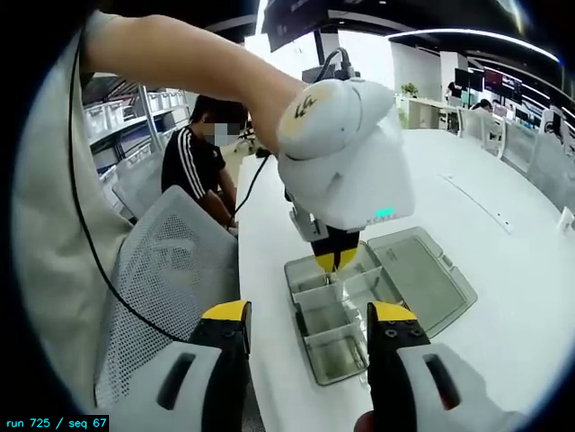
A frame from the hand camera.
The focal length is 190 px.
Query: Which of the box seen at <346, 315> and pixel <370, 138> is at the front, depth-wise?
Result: pixel <370, 138>
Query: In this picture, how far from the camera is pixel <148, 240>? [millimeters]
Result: 197mm
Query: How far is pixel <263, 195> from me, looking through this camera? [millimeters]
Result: 481mm
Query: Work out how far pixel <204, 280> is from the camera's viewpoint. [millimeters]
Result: 257mm
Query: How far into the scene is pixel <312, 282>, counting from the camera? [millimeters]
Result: 267mm
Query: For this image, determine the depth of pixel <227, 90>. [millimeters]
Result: 128mm
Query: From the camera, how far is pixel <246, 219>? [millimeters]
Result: 414mm
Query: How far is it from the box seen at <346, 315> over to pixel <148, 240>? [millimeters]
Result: 283mm
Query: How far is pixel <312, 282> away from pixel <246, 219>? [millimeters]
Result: 219mm
